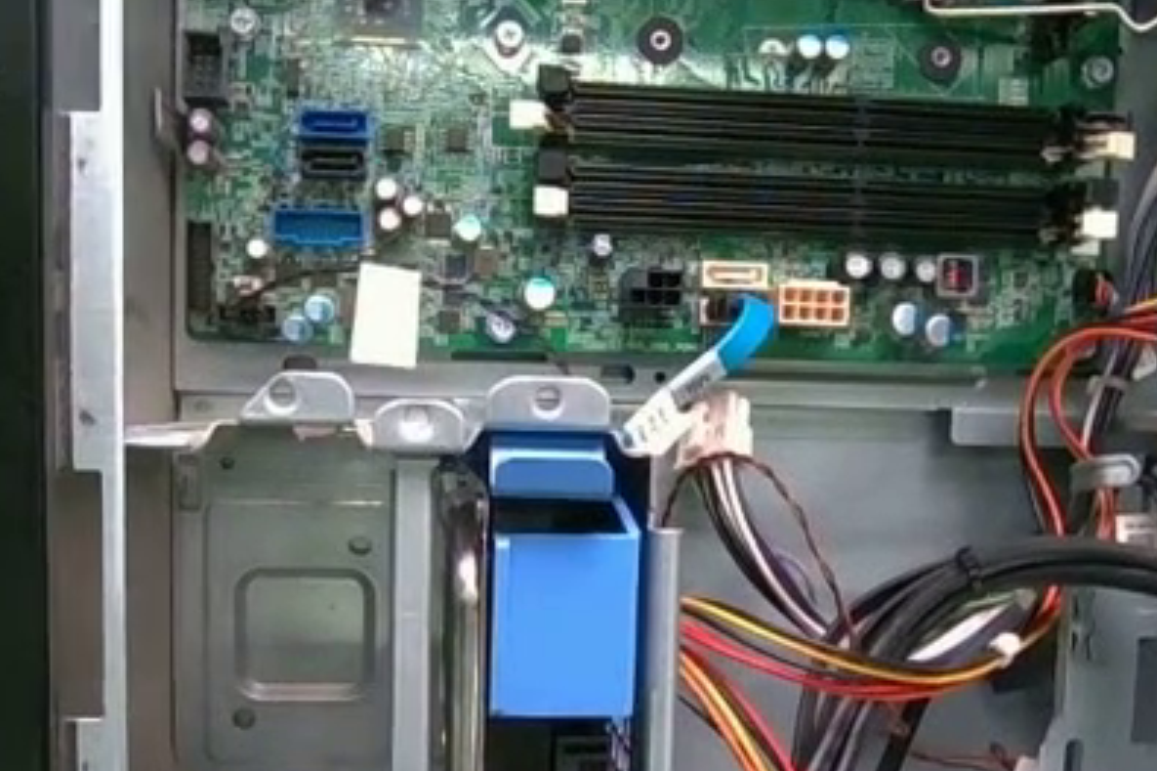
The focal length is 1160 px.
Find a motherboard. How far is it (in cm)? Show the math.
Location: (590, 60)
Endpoints: (183, 64), (1115, 82)
Size in pixels = sqrt((1115 - 183)**2 + (82 - 64)**2) = 932 px
Actual size ~ 24.4 cm
Distance = focal length * actual size / size in pixels = 1160 * 24.4 / 932 = 30.4 cm
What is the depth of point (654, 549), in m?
0.175
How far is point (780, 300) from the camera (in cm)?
29.7
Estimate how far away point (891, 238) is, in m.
0.304
